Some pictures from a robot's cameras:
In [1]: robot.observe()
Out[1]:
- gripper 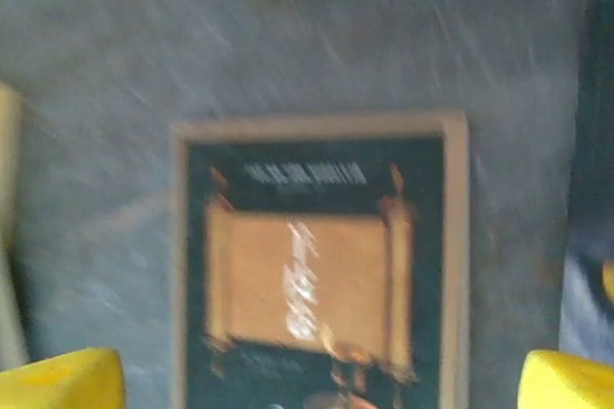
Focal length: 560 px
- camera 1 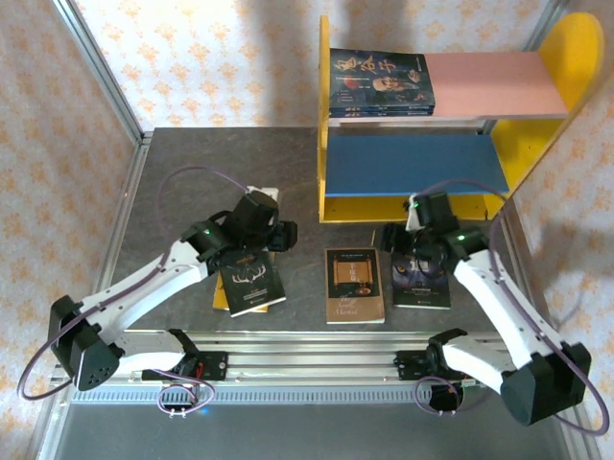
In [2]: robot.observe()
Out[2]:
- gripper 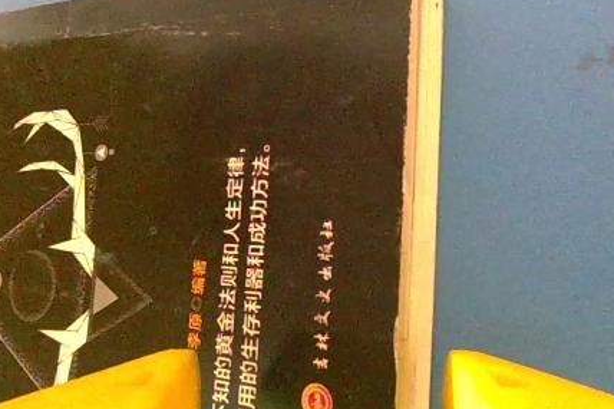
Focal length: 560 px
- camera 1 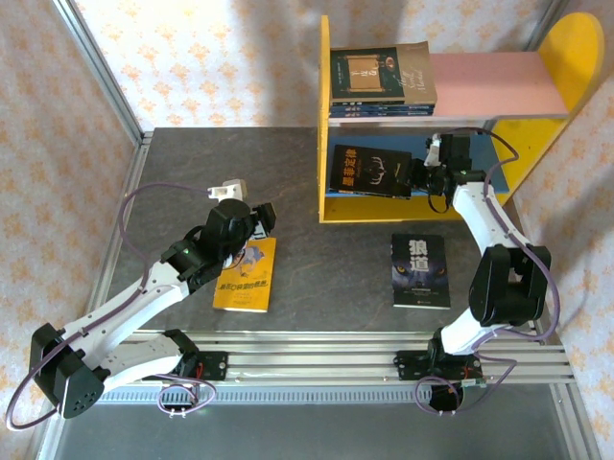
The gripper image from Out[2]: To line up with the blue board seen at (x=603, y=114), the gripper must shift right.
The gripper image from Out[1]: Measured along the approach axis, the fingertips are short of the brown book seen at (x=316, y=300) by 0.130 metres.
